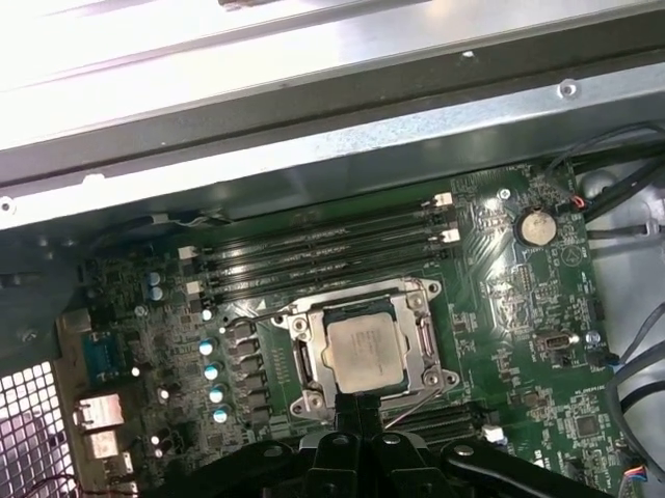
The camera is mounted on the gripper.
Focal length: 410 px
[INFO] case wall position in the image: (x=312, y=134)
